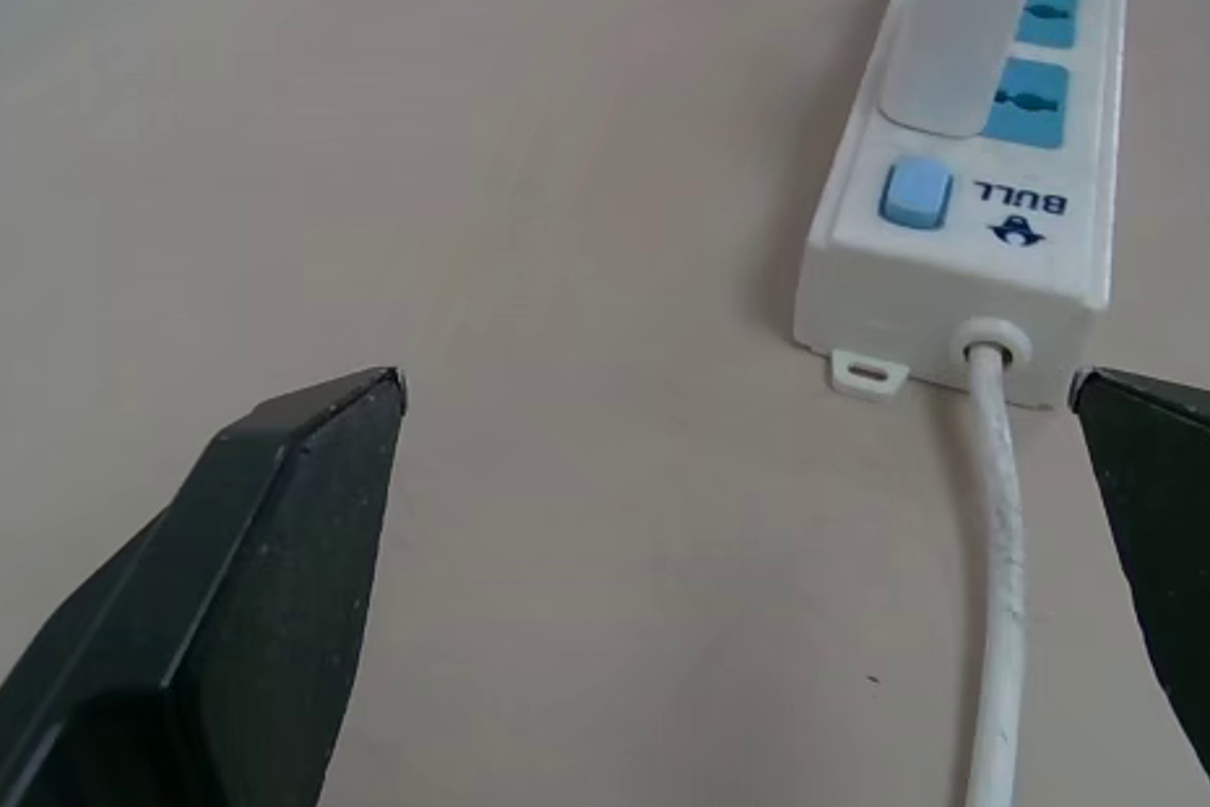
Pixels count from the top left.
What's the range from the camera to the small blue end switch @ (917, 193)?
19.7 centimetres
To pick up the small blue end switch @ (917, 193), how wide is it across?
1.2 centimetres
